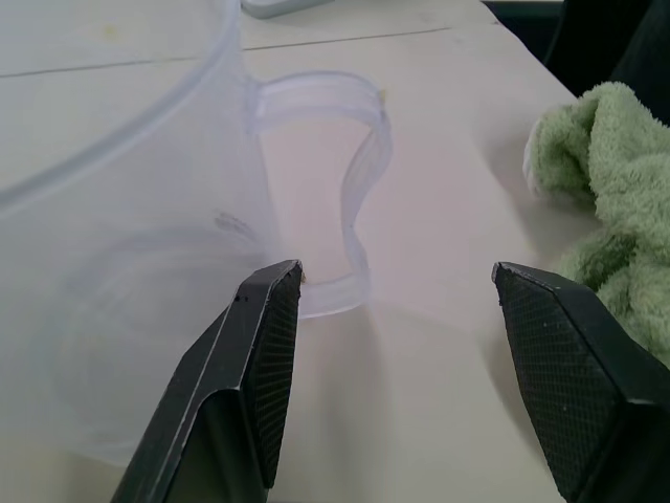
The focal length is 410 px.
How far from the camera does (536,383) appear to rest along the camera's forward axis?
0.078m

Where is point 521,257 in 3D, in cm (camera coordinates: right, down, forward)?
(8.4, 0.2, 18.0)

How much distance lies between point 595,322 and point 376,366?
9.0 cm

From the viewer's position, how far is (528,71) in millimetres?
278

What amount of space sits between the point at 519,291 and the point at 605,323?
23 millimetres

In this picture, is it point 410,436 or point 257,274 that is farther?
point 410,436

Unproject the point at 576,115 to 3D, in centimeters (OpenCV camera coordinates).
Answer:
(11.1, -6.1, 18.5)

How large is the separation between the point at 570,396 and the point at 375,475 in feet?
0.258

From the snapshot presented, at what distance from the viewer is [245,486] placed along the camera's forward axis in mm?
64

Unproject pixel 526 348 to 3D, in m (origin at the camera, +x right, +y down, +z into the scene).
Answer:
(0.040, 0.020, 0.083)

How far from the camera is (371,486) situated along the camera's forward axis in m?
0.123

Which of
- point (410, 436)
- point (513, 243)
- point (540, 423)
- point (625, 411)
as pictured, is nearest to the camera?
point (625, 411)

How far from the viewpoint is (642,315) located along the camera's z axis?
0.133 metres

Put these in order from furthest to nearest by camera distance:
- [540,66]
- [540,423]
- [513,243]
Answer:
[540,66], [513,243], [540,423]

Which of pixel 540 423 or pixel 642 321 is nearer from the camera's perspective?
pixel 540 423

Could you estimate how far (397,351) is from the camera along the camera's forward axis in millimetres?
151

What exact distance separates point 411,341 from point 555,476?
8.5 centimetres

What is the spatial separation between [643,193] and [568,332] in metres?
0.111

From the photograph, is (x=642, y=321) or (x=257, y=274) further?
(x=642, y=321)

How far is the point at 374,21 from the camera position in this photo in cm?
31.1

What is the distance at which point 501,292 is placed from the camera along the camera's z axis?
10.0 centimetres

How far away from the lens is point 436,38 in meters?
0.302

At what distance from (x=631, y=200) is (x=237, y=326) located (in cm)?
14.8
